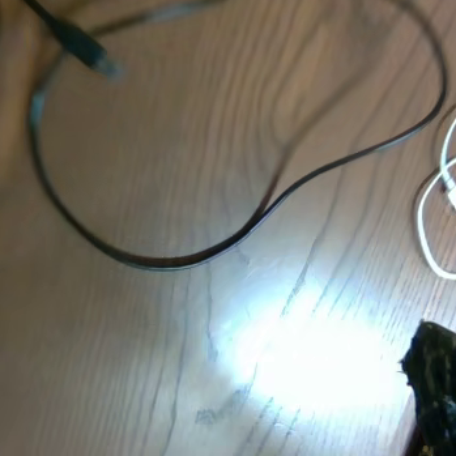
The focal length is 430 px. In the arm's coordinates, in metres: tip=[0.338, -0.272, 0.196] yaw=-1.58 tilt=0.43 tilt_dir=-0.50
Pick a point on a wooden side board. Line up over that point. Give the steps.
Wooden side board: at (224, 358)
Going straight down, the gripper lands at: (124, 254)
Gap right in the image: about 0.076 m
Gap up in the image: about -0.081 m
Image right, in the arm's axes = (cos(yaw), sin(yaw)) = (cos(-1.58), sin(-1.58)) = (-0.009, -1.000)
Image up, in the arm's axes = (-sin(yaw), cos(yaw)) = (1.000, -0.009)
Move = gap right * image right + gap up * image up = 0.076 * (-0.009, -1.000) + (-0.081) * (1.000, -0.009) = (-0.082, -0.075) m
Goal = tip + move = (0.338, -0.272) + (-0.082, -0.075) = (0.256, -0.347) m
Distance to move = sqrt((-0.082)^2 + (-0.075)^2) = 0.111 m
Already lined up (within 0.02 m)? 0.111 >= 0.02, so no
